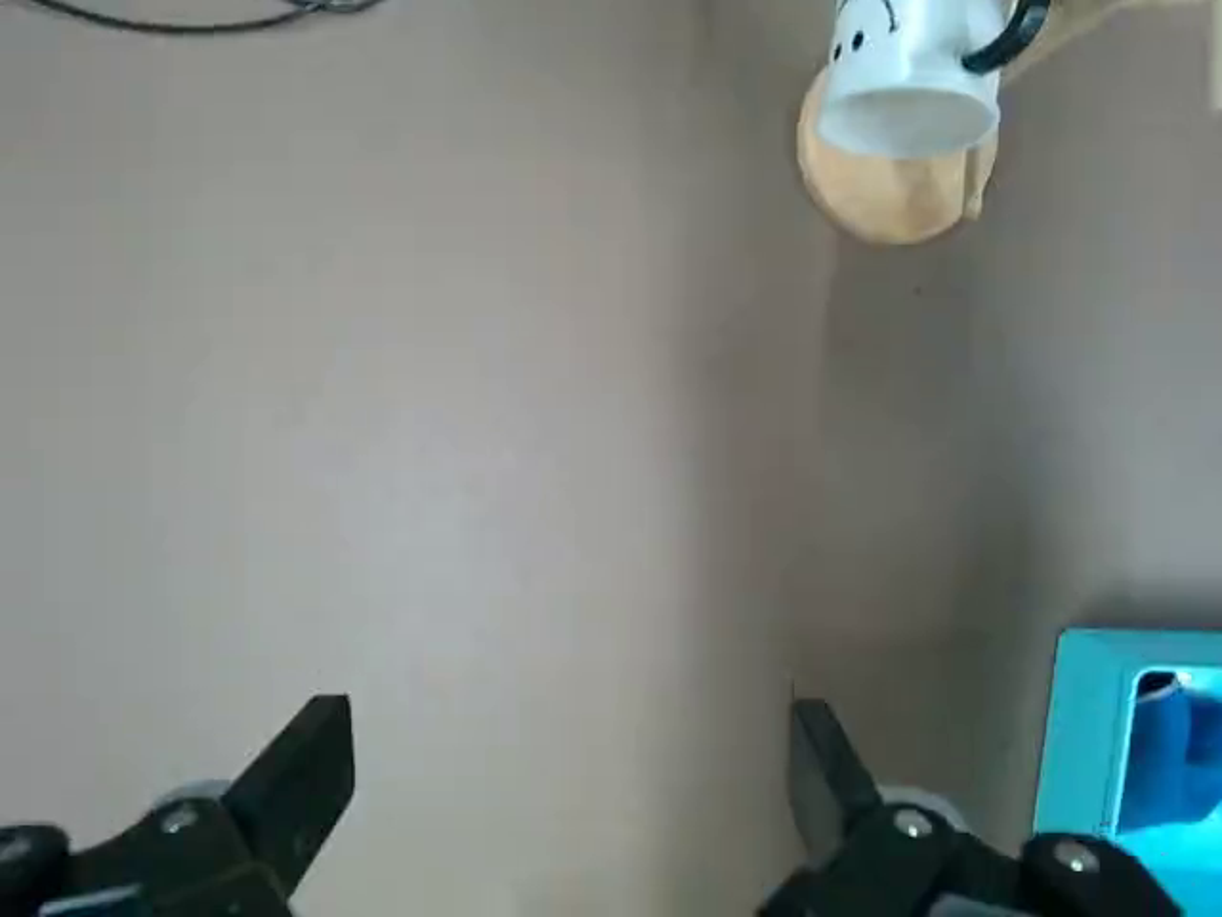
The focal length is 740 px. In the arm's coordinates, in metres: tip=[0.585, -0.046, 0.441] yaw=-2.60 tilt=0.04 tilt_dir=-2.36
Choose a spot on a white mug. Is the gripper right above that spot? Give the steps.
White mug: at (913, 65)
Going straight down, the gripper lands at: (590, 468)
Gap right in the image: about 0.163 m
Gap up in the image: about 0.222 m
Image right, in the arm's axes = (cos(yaw), sin(yaw)) = (cos(-2.60), sin(-2.60)) = (-0.857, -0.516)
Image up, in the arm's axes = (-sin(yaw), cos(yaw)) = (0.516, -0.857)
Move = gap right * image right + gap up * image up = 0.163 * (-0.857, -0.516) + 0.222 * (0.516, -0.857) = (-0.025, -0.274) m
Target = tip + move = (0.585, -0.046) + (-0.025, -0.274) = (0.560, -0.320) m
Length of the move = sqrt((-0.025)^2 + (-0.274)^2) = 0.275 m
Lined up (within 0.02 m)? 0.275 >= 0.02, so no
